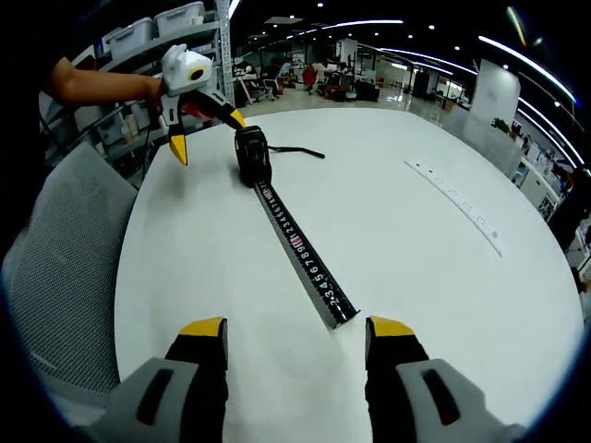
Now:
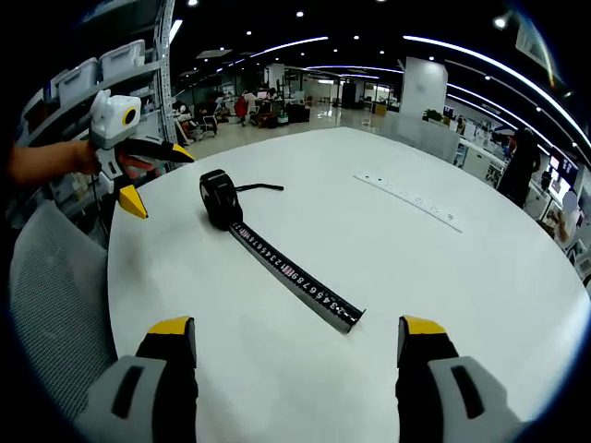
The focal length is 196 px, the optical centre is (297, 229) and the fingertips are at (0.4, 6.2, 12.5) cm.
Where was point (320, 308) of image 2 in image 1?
[314, 293]
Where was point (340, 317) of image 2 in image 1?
[330, 308]
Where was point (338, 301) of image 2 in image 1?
[335, 290]
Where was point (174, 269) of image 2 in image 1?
[191, 217]
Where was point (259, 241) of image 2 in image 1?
[278, 204]
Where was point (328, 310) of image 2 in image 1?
[320, 297]
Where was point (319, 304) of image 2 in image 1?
[314, 287]
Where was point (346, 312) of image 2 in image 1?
[339, 305]
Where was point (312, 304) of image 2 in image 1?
[308, 285]
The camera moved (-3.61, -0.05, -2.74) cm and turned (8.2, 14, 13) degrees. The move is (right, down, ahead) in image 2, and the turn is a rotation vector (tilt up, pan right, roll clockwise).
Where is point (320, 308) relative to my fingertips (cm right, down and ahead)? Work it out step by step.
Same point in image 1: (314, 293)
Lens distortion: small
Corrected for the turn = (314, 293) rotated by (-8.2, -14, -13) degrees = (284, 325)
Disparity in x = 284 - 320 = -36 px
Pixels from centre = 284 - 297 = -13 px
Depth = (focal length * move right - pixels from centre * move ahead) / disparity = (196 * (-3.61) - (-13) * (-2.74)) / (-36) = (-707.56 - 35.62) / (-36) = -743.18 / (-36) = 20.6 cm
Right of the camera ~ 2.6 cm
Down from the camera ~ 8.9 cm
Offset = (right, down, depth) - fingertips = (2.6, 8.9, 20.6) - (0.4, 6.2, 12.5) = (2.2, 2.7, 8.1) cm
Between the fingers? no
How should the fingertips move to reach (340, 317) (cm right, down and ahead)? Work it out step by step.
Same point in image 1: (330, 308)
Lens distortion: small
Corrected for the turn = (330, 308) rotated by (-8.2, -14, -13) degrees = (304, 336)
Disparity in x = 304 - 340 = -36 px
Pixels from centre = 304 - 297 = 7 px
Depth = (focal length * move right - pixels from centre * move ahead) / disparity = (196 * (-3.61) - 7 * (-2.74)) / (-36) = (-707.56 - (-19.18)) / (-36) = -688.38 / (-36) = 19.1 cm
Right of the camera ~ 4.5 cm
Down from the camera ~ 9.3 cm
Offset = (right, down, depth) - fingertips = (4.5, 9.3, 19.1) - (0.4, 6.2, 12.5) = (4.1, 3.1, 6.6) cm
Between the fingers? no
